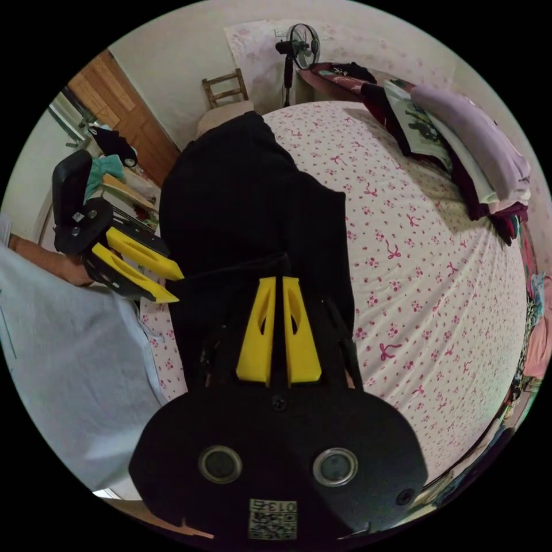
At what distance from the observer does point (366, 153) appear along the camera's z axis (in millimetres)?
242

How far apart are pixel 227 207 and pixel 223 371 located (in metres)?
0.209

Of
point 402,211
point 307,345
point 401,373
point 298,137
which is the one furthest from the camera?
point 298,137

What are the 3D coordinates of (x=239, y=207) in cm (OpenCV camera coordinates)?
(-5.2, -9.9, 20.6)

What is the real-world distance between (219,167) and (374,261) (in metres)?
0.283

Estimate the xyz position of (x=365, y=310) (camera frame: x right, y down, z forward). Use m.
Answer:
(0.114, 0.039, 0.190)

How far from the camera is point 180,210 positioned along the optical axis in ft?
0.704

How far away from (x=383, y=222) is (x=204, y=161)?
1.052 ft

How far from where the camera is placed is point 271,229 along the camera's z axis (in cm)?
19.7

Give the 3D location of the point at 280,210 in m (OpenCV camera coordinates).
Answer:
(0.004, -0.091, 0.199)

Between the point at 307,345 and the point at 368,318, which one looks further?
the point at 368,318

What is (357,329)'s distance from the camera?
186 mm

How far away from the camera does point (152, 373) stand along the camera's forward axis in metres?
0.204

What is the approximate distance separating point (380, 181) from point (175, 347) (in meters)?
0.445

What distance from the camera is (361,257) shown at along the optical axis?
20.4 cm

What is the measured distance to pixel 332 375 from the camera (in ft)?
0.190

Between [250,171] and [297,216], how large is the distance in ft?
0.381

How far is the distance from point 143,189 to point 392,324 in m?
0.904

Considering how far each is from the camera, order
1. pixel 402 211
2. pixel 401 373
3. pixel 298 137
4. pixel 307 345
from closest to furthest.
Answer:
pixel 307 345
pixel 401 373
pixel 402 211
pixel 298 137

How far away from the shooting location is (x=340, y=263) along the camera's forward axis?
0.184m

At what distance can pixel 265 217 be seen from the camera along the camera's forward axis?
0.200 meters

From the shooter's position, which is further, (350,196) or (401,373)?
(350,196)
